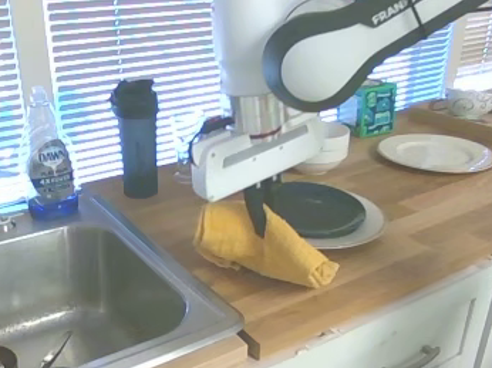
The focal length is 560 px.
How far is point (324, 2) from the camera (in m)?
0.610
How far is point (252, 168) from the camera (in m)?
0.734
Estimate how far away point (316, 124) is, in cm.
75.9
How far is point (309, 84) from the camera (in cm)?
55.5
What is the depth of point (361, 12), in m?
0.524
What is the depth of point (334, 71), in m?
0.545
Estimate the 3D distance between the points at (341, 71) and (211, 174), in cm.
21.4
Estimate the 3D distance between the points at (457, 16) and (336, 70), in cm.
11.3
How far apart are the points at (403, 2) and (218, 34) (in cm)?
21.3
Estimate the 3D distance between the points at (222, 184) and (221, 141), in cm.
5.6
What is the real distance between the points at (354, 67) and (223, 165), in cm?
21.7
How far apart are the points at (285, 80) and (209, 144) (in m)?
0.156
